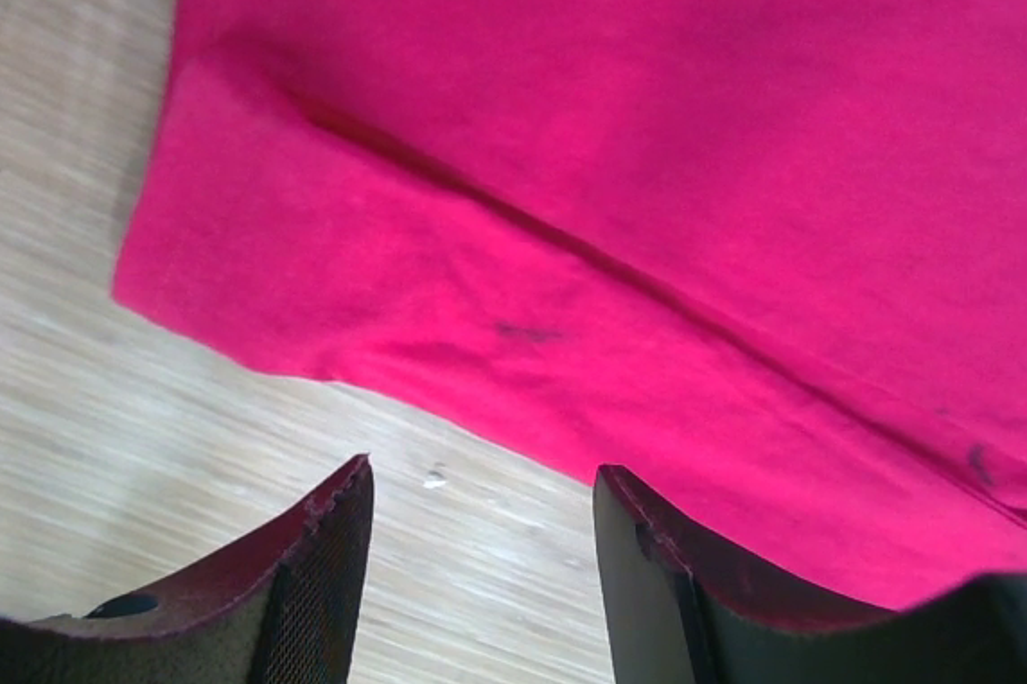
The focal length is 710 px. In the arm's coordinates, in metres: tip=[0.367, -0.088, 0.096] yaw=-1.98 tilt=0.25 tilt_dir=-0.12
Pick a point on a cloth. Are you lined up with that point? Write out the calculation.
Cloth: at (711, 223)
Going straight down, the gripper lands at: (509, 300)
Offset right in the image ≈ 0.055 m
Offset up in the image ≈ 0.026 m
Image right, in the arm's axes = (cos(yaw), sin(yaw)) = (cos(-1.98), sin(-1.98)) = (-0.398, -0.917)
Image up, in the arm's axes = (-sin(yaw), cos(yaw)) = (0.917, -0.398)
Move = offset right × image right + offset up × image up = 0.055 × (-0.398, -0.917) + 0.026 × (0.917, -0.398) = (0.002, -0.061) m
Target = tip + move = (0.367, -0.088) + (0.002, -0.061) = (0.369, -0.149) m
Distance to move = √(0.002² + (-0.061)²) = 0.061 m
Lined up (within 0.02 m)? 0.061 ≥ 0.02, so no
